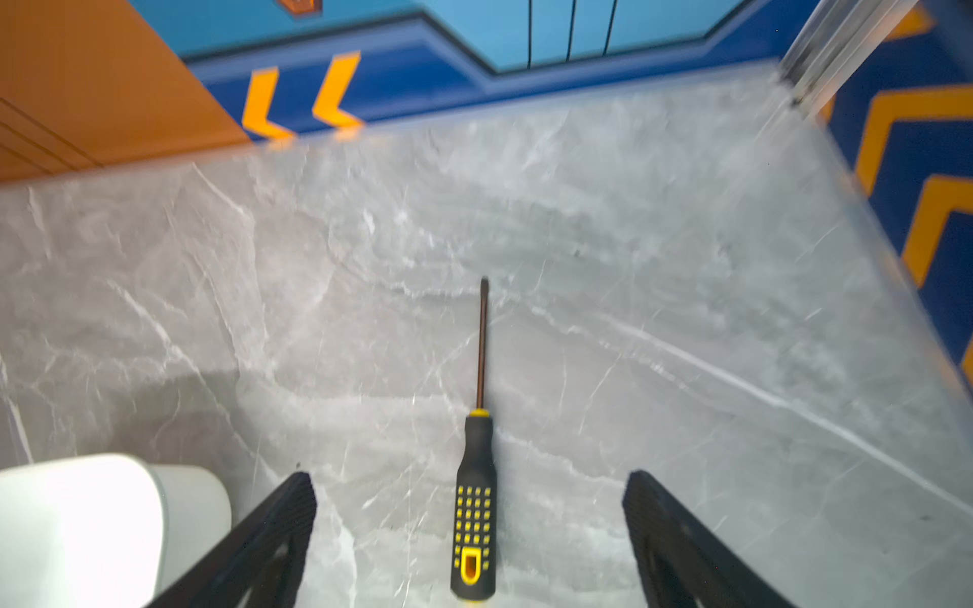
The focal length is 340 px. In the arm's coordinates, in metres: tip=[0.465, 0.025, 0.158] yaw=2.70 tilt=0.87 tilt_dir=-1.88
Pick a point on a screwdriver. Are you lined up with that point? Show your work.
Screwdriver: pixel (474, 522)
Where the gripper would land if lowered vertically: (506, 464)
Offset right in the image ≈ -0.018 m
Offset up in the image ≈ -0.027 m
Image right, in the arm's axes = (cos(yaw), sin(yaw)) = (cos(2.70), sin(2.70)) = (-0.904, 0.427)
Image up, in the arm's axes = (-sin(yaw), cos(yaw)) = (-0.427, -0.904)
Move = offset right × image right + offset up × image up = -0.018 × (-0.904, 0.427) + (-0.027) × (-0.427, -0.904) = (0.028, 0.017) m
Target = tip + move = (0.465, 0.025) + (0.028, 0.017) = (0.493, 0.042) m
Distance to move = √(0.028² + 0.017²) = 0.033 m
Lined up (within 0.02 m)? 0.033 ≥ 0.02, so no
